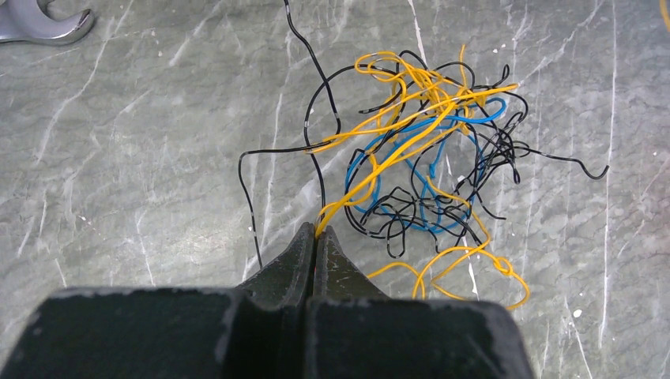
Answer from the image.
Input: Camera-to-point at 290,60 range? Use a full sentence.
Output: The photo places the point at 290,60 at a depth of 25.4 centimeters.
Input: What distance is the point at 143,259 from the camera at? Tell me briefly.
Output: The depth of the point at 143,259 is 21.4 centimeters.
Input: what depth is the point at 295,17 at
Use a full sentence.
Output: From where the picture was taken, the point at 295,17 is about 26.0 centimeters away.
Input: Give me the direct distance from the point at 197,332 to the point at 143,259. Use a full sentence.
Output: The straight-line distance between the point at 197,332 and the point at 143,259 is 21.4 centimeters.
Input: What is the depth value of the point at 227,29? Use a full sentence.
Output: The camera sees the point at 227,29 at a depth of 24.8 centimeters.
Input: Straight-line distance, the point at 295,17 to the point at 290,60? Use a full sentence.
Output: The real-world distance between the point at 295,17 and the point at 290,60 is approximately 3.6 centimeters.
Input: I'd like the distance from the camera to the point at 480,245. Use a full sentence.
Output: From the viewpoint of this photo, the point at 480,245 is 26.2 centimeters away.
Input: Find the depth of the point at 564,339. Use a full sentence.
Output: The point at 564,339 has a depth from the camera of 26.4 centimeters.
